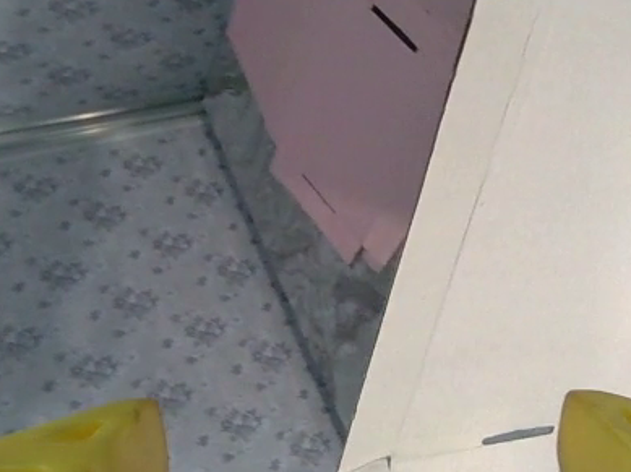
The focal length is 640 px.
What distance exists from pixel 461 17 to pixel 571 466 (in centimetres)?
35.4

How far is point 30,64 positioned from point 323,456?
556 mm

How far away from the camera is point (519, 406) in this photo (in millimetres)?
263

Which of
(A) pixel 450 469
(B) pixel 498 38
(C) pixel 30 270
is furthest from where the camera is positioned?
(C) pixel 30 270

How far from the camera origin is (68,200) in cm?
78.7

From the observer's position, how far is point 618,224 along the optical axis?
0.762ft

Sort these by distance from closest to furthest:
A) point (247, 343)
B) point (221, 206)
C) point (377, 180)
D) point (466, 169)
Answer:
point (466, 169), point (377, 180), point (247, 343), point (221, 206)

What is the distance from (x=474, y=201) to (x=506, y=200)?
14mm

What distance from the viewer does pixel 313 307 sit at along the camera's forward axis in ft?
2.384

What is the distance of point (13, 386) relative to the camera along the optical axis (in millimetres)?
691

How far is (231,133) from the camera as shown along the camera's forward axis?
0.797 metres

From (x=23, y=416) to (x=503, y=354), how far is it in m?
0.593

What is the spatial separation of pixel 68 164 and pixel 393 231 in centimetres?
46.7

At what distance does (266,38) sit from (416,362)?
1.470 feet

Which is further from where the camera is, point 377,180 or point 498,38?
point 377,180

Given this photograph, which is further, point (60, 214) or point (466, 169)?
point (60, 214)

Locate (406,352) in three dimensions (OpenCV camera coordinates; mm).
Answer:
(31, 39, 218)

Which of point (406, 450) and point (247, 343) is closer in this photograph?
point (406, 450)

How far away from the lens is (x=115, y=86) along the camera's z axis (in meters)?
0.793

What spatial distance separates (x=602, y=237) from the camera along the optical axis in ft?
0.762

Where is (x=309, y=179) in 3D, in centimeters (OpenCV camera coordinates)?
(-0.5, -5.4, 59.5)

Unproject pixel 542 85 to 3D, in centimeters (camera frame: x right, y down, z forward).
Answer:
(6.8, -4.5, 18.3)

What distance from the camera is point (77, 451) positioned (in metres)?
0.078
